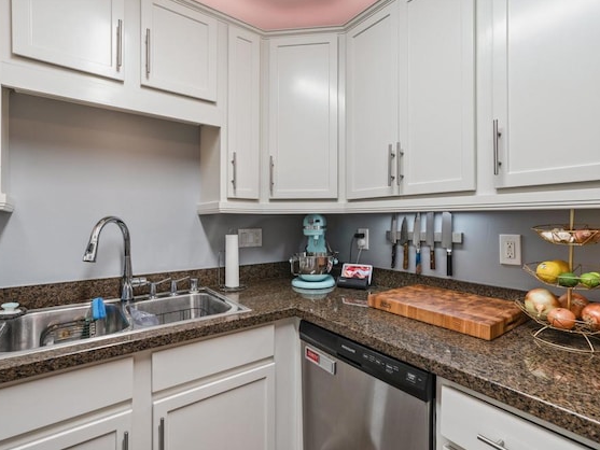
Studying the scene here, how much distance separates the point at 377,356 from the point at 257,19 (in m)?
1.80

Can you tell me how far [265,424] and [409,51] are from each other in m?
1.62

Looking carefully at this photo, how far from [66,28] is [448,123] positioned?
142 cm

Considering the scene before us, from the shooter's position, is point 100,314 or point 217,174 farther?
point 217,174

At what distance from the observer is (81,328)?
4.50ft

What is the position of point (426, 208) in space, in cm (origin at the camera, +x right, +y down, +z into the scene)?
(50, -7, 125)

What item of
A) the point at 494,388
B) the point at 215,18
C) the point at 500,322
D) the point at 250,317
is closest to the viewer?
the point at 494,388

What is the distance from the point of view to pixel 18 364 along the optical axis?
0.86 meters

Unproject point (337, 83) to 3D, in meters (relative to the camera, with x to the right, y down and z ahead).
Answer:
(0.19, -0.71, 1.62)

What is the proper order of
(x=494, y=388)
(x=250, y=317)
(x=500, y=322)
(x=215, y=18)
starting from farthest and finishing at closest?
(x=215, y=18)
(x=250, y=317)
(x=500, y=322)
(x=494, y=388)

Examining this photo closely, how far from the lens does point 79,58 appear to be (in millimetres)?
1215

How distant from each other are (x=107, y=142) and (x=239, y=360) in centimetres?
115

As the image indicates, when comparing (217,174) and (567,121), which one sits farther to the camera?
(217,174)

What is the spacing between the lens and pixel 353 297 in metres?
1.50

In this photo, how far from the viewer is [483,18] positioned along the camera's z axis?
1048 millimetres

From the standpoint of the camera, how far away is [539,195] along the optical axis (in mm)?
929

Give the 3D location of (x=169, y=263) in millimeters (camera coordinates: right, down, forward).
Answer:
(-668, 197, 1698)

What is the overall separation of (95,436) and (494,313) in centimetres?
130

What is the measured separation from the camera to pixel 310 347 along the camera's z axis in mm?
1295

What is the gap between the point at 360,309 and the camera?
1301 millimetres

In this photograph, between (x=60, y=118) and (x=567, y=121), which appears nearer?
(x=567, y=121)

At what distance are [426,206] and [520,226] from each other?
0.37 meters

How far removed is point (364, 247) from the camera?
1.88 meters
